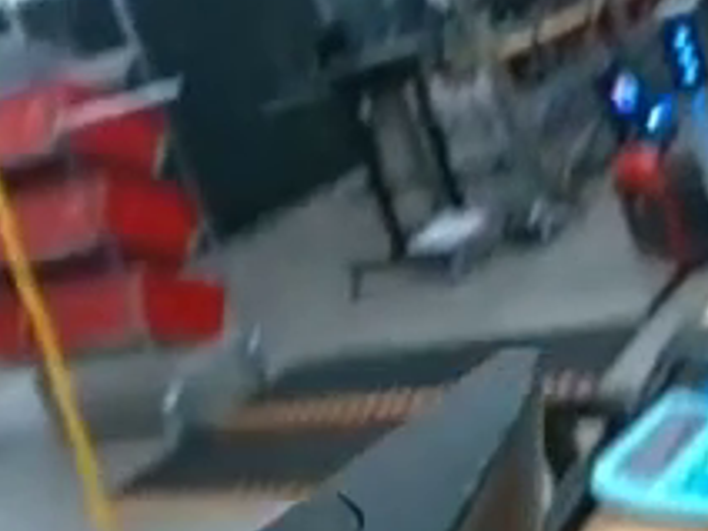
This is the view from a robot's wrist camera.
Compare the depth of the point at (268, 455) and the point at (21, 228); which is closer to the camera? Reply in plain English. The point at (268, 455) sits closer.
Compare the depth of the point at (282, 382) and the point at (576, 178); which is closer to the camera? Reply in plain English. The point at (282, 382) sits closer.
Compare the depth of the point at (576, 125) and the point at (121, 332); which is closer to the camera? Reply in plain English. The point at (121, 332) sits closer.
